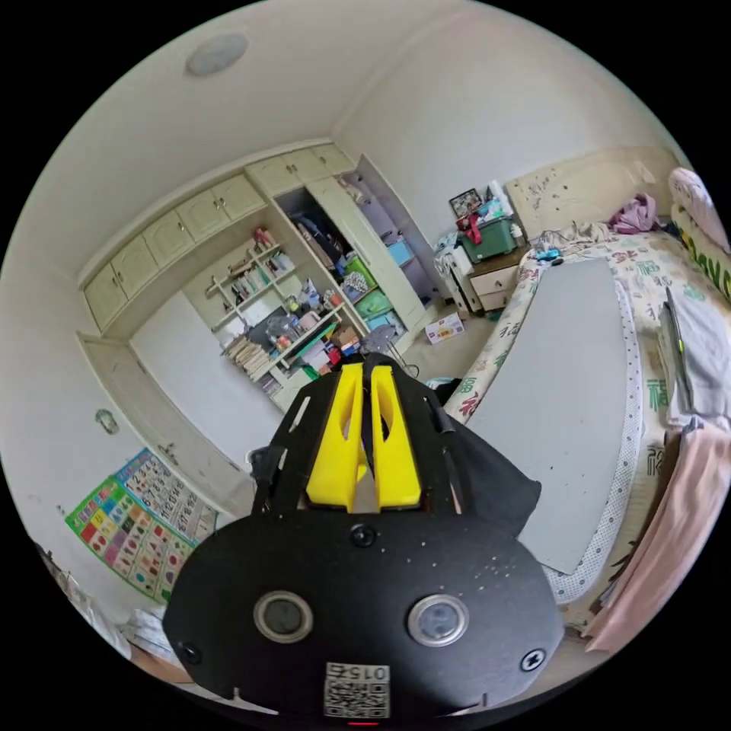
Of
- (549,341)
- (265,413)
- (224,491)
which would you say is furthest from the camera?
(265,413)

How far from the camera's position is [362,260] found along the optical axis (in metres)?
2.18

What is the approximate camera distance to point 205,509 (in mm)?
1151

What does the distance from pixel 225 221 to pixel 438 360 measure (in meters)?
2.46

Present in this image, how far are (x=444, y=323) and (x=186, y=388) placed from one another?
9.383 ft

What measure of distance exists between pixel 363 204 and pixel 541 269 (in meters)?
2.20

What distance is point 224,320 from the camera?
195.2cm

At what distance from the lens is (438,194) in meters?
1.74

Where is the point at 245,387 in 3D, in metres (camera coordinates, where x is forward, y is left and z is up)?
(2.199, 1.380, -0.191)

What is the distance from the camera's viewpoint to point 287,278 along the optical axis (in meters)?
2.30

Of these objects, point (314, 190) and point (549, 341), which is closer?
point (549, 341)

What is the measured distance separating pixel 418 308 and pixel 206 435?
298.4 centimetres

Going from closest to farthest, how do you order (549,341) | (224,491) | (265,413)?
(549,341)
(224,491)
(265,413)

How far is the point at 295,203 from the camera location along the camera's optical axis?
189.6 cm

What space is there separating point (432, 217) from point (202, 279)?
266.9 cm

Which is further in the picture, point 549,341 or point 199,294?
point 199,294

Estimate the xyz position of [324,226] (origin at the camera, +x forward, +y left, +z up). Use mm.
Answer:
(2042, 481, 1603)

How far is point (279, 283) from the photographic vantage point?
2245 millimetres

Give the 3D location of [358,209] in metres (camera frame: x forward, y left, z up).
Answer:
(2.078, 0.104, 1.868)

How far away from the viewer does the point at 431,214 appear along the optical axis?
1968 millimetres

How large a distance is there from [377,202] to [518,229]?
173.2cm

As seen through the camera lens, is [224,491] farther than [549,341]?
Yes

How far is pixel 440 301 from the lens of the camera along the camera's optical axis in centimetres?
278.6
